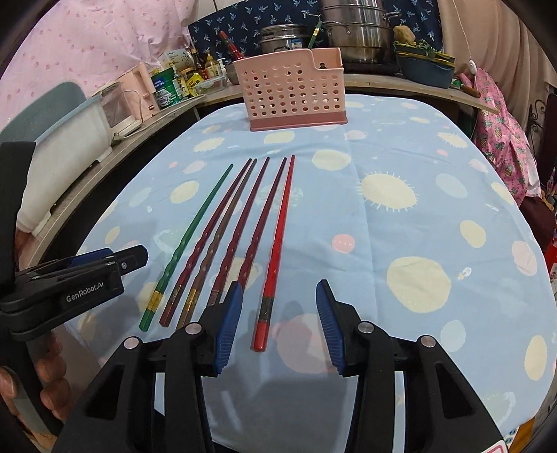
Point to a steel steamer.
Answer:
(354,31)

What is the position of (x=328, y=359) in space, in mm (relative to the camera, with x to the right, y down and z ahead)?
(31, 79, 117)

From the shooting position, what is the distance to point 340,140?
0.291 metres

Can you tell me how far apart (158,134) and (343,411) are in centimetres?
75.2

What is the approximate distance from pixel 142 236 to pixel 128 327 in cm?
12.1

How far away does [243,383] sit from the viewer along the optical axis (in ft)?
0.373

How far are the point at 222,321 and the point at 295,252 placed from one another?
103 mm

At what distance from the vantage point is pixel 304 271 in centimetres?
16.4

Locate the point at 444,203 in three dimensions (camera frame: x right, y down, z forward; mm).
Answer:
(176, -33, 180)

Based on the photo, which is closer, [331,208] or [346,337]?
[346,337]

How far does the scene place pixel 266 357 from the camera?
124 mm

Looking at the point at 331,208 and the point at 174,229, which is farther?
the point at 174,229

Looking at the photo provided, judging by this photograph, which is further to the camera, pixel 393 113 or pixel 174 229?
pixel 393 113

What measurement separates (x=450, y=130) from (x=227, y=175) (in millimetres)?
430

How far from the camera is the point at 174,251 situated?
20.2 centimetres

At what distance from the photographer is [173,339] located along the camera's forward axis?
0.067 meters

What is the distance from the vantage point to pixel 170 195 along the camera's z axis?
10.87 inches

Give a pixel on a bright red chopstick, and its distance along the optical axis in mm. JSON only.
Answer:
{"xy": [276, 251], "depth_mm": 180}

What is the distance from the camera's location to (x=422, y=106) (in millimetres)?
390
